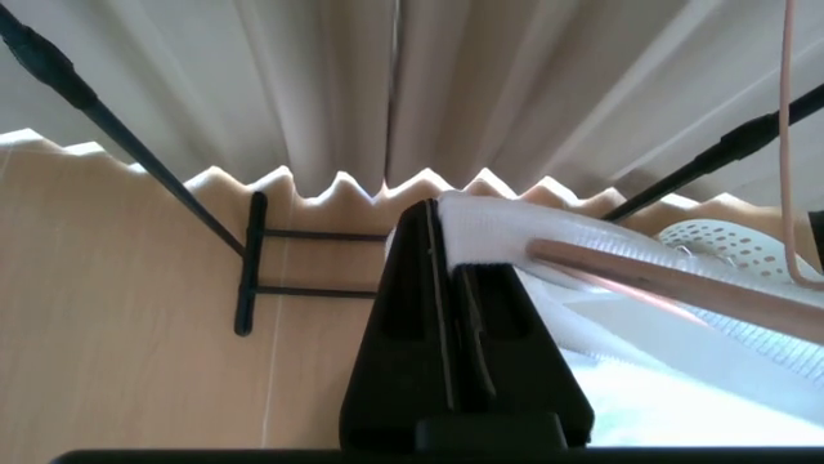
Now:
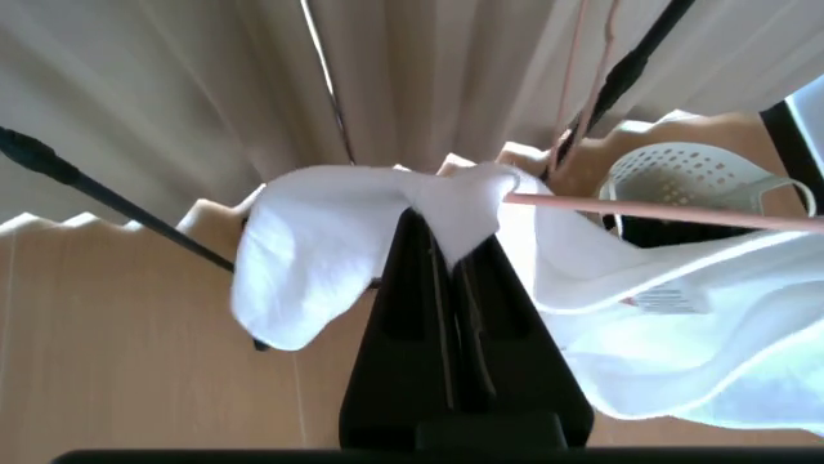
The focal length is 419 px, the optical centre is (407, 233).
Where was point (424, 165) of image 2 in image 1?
[460, 178]
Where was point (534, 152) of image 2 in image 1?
[571, 198]
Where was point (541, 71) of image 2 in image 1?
[614, 114]
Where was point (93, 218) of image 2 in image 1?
[98, 150]
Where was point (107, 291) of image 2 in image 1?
[93, 231]
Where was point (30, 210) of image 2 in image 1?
[33, 127]
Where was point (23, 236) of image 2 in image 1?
[19, 154]
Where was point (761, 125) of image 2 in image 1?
[807, 224]
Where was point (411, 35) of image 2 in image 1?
[493, 41]
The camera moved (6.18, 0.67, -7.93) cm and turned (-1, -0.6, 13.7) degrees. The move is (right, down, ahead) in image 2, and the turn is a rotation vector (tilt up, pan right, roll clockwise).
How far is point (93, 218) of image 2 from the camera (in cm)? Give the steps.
In image 1: (98, 150)
Lens distortion: small
With the camera's turn undone = (98, 150) rotated by (1, 0.6, -13.7) degrees = (92, 218)
Parallax in x = 92 - 93 = -1 px, too small to triangulate
Depth by eye ≈ 134.3 cm
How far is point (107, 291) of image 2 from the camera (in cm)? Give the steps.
In image 1: (93, 231)
Lens distortion: small
With the camera's turn undone = (93, 231) rotated by (1, 0.6, -13.7) degrees = (108, 297)
Parallax in y = 297 - 291 = 6 px, too small to triangulate
Depth by eye ≈ 128.1 cm
